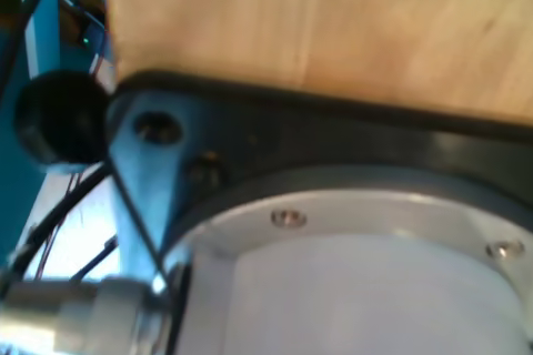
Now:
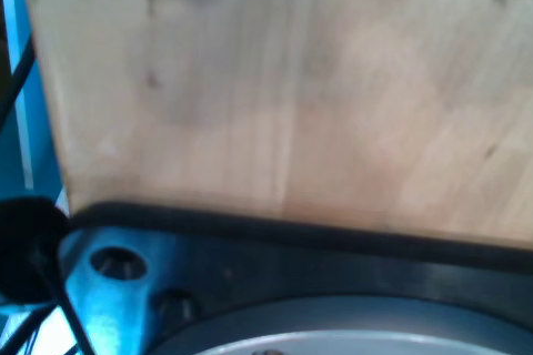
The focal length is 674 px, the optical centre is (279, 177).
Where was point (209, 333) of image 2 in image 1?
[235, 192]
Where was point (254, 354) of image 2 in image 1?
[273, 214]
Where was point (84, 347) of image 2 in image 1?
[126, 200]
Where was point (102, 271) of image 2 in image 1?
[142, 135]
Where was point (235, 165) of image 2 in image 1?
[265, 35]
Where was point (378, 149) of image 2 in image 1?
[391, 21]
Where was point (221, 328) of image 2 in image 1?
[245, 188]
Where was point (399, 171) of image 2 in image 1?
[408, 44]
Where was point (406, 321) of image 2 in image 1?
[408, 182]
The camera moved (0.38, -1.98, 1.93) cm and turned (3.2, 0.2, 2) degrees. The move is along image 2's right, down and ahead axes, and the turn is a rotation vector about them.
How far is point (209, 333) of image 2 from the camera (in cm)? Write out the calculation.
Same point in image 1: (235, 192)
Lens distortion: small
With the camera's turn undone = (235, 192) rotated by (-3.2, -0.2, -2) degrees = (234, 231)
Parallax in y = 231 − 333 = -102 px
Pixels from centre = 231 − 177 = 54 px
Depth = (focal length × move down − pixels from centre × move ahead) / parallax = (674 × (-1.98) − 54 × 1.93) / (-102) = (-1334.52 − 104.22) / (-102) = -1438.74 / (-102) = 14.1 cm
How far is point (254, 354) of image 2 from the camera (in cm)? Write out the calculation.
Same point in image 1: (273, 214)
Lens distortion: small
With the camera's turn undone = (273, 214) rotated by (-3.2, -0.2, -2) degrees = (273, 252)
Parallax in y = 252 − 354 = -102 px
Pixels from centre = 252 − 177 = 75 px
Depth = (focal length × move down − pixels from centre × move ahead) / parallax = (674 × (-1.98) − 75 × 1.93) / (-102) = (-1334.52 − 144.75) / (-102) = -1479.27 / (-102) = 14.5 cm
